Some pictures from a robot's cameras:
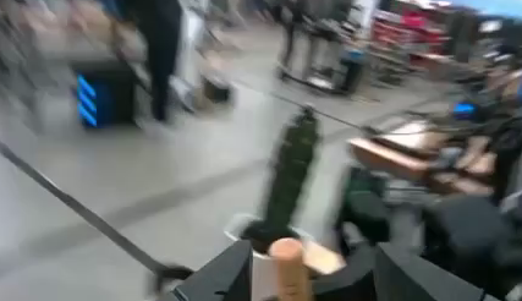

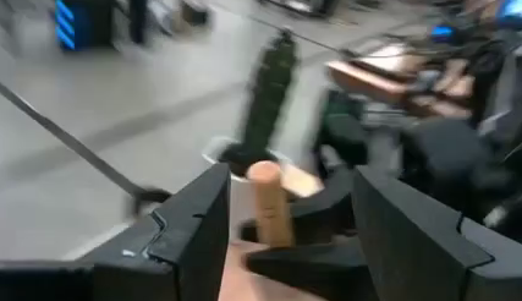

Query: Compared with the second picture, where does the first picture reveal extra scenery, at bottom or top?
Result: top
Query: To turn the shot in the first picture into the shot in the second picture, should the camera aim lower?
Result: yes
